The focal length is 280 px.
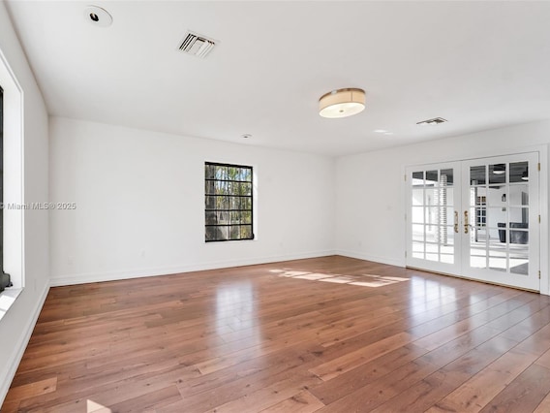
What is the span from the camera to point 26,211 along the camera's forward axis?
2.38 meters

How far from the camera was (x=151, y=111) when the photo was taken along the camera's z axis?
389cm

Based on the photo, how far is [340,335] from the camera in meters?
2.78

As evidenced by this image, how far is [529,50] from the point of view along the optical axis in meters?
2.45

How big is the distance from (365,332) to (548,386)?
129 cm

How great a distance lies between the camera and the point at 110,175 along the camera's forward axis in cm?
454

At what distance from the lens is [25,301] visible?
2.40m

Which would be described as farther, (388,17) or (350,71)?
(350,71)

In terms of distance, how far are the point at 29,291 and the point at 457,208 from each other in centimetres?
632

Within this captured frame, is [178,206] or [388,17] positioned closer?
[388,17]

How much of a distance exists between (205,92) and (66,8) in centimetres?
151

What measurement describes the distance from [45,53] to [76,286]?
128 inches

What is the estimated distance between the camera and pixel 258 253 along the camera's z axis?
622 centimetres

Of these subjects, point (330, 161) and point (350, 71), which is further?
point (330, 161)

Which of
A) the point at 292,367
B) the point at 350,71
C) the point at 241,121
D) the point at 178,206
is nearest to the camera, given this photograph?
the point at 292,367

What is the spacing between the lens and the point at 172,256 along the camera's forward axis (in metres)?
5.11

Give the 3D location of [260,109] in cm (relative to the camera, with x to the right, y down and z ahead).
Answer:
(-20, -131, 381)

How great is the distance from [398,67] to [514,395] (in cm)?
272

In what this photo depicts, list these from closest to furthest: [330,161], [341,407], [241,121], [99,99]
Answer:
[341,407]
[99,99]
[241,121]
[330,161]

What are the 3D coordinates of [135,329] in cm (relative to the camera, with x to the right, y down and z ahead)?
(-142, 124, 280)

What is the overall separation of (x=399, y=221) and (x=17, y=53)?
6346 millimetres

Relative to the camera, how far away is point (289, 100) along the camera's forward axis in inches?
138

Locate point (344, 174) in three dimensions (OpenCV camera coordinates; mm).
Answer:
(1763, -832, 7359)
